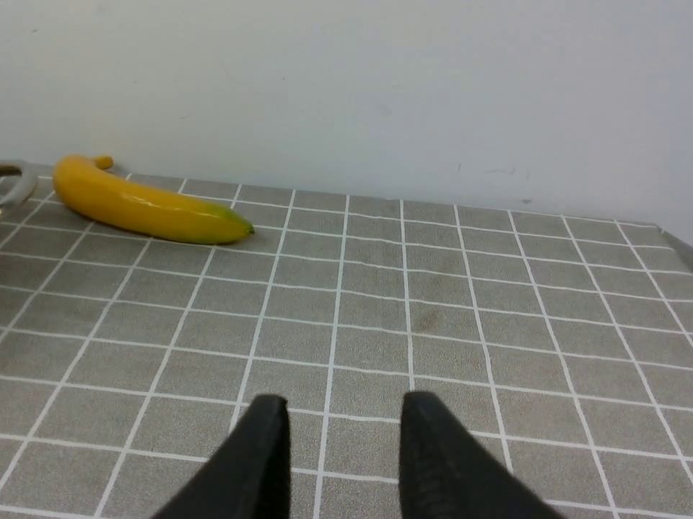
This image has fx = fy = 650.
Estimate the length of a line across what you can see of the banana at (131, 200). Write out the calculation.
Physical span ≈ 15.6 cm
Edges: (55, 168), (228, 242)
Apparent span = √((228 - 55)² + (242 - 168)²) = 188 px
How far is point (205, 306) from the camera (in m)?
0.433
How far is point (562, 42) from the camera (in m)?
0.515
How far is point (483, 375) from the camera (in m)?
0.393
